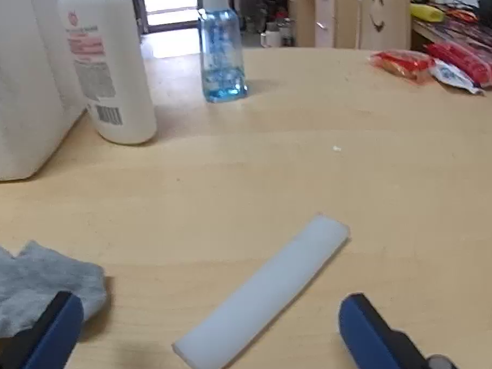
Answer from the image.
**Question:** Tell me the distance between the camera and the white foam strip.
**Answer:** 0.136 m.

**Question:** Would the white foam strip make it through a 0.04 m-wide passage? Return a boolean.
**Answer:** True

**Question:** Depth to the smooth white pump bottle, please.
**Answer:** 0.186 m.

